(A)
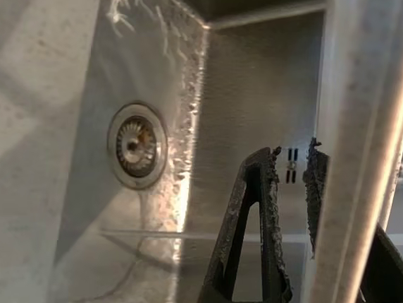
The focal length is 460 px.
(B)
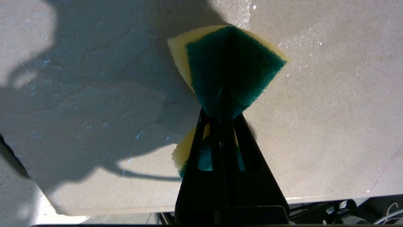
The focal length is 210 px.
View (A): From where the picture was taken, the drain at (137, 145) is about 633 millimeters away.
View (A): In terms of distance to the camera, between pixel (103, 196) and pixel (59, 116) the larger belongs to pixel (103, 196).
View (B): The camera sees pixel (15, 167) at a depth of 246 millimeters.
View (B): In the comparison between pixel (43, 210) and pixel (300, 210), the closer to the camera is pixel (43, 210).
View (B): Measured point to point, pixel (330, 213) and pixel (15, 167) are 652 millimeters apart.
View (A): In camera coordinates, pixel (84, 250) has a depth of 546 millimeters.
